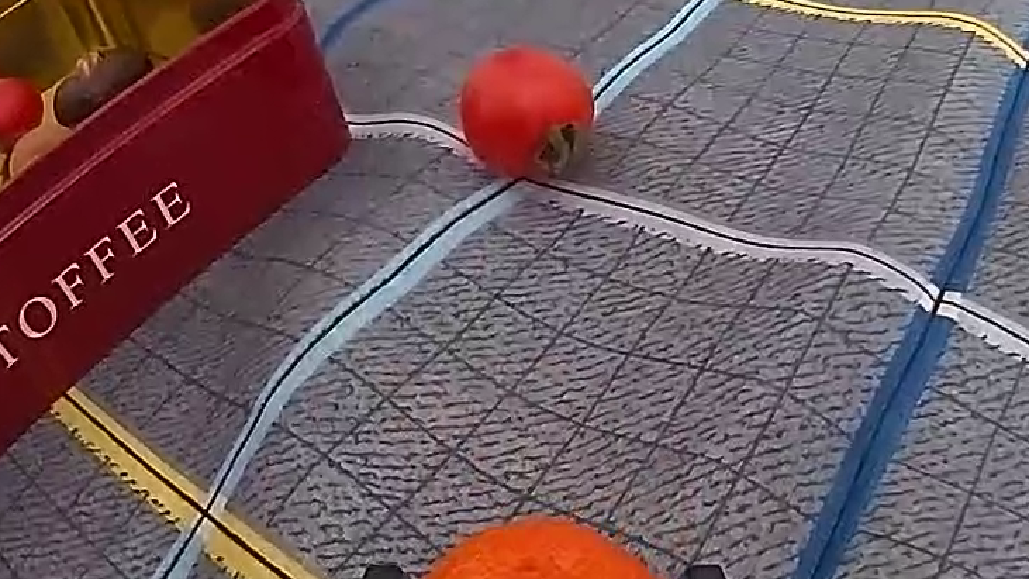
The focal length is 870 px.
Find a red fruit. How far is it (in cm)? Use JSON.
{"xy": [528, 110], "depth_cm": 18.6}
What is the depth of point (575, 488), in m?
0.143
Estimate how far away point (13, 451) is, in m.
0.175
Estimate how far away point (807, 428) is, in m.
0.142
